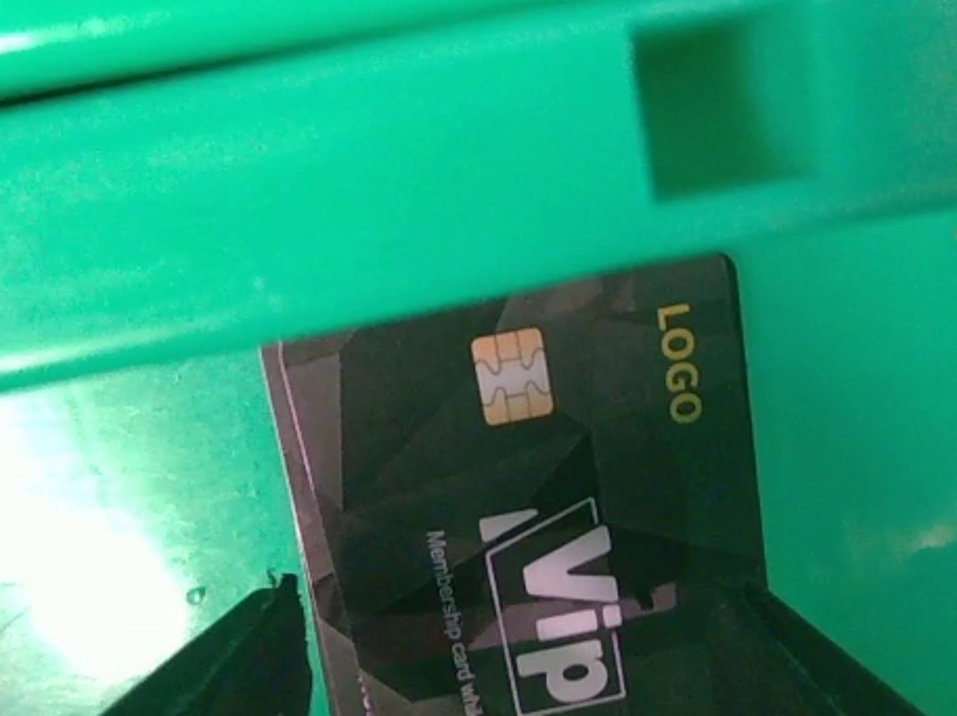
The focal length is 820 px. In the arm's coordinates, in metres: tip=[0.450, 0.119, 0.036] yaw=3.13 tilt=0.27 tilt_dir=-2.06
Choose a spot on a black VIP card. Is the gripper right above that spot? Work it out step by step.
Black VIP card: at (522, 474)
Going straight down, the gripper lands at: (511, 626)
Offset right in the picture ~ 0.001 m
Offset up in the picture ~ 0.020 m
Picture right, in the arm's axes = (cos(yaw), sin(yaw)) = (cos(3.13), sin(3.13)) = (-1.000, 0.012)
Picture up, in the arm's axes = (-sin(yaw), cos(yaw)) = (-0.012, -1.000)
Move = offset right * picture right + offset up * picture up = 0.001 * (-1.000, 0.012) + 0.020 * (-0.012, -1.000) = (-0.001, -0.020) m
Goal = tip + move = (0.450, 0.119) + (-0.001, -0.020) = (0.449, 0.099) m
Length of the move = sqrt((-0.001)**2 + (-0.020)**2) = 0.02002 m
Lined up (within 0.02 m)? 0.02002 >= 0.02, so no
